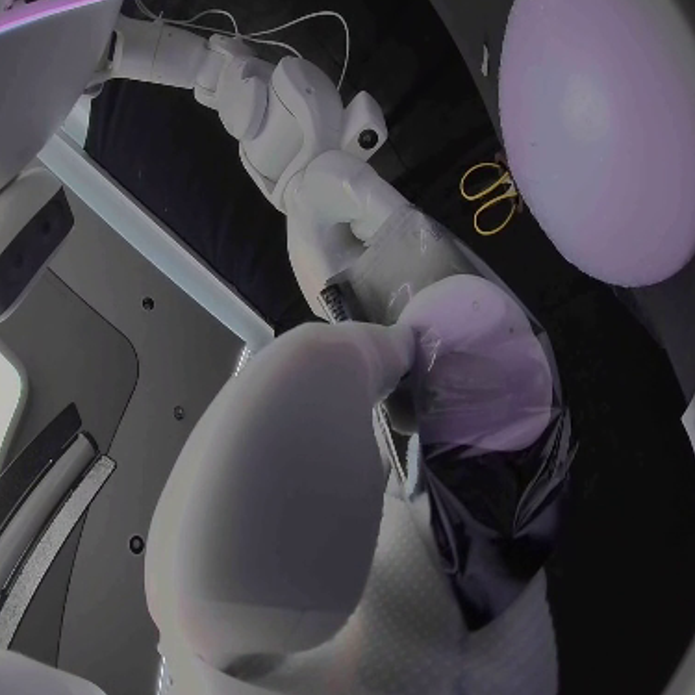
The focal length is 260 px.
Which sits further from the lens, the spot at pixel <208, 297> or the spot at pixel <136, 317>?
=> the spot at pixel <208, 297>
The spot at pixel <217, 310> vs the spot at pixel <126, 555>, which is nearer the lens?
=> the spot at pixel <126, 555>
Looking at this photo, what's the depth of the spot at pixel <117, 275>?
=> 108.4 centimeters
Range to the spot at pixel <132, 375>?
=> 104.7 centimeters
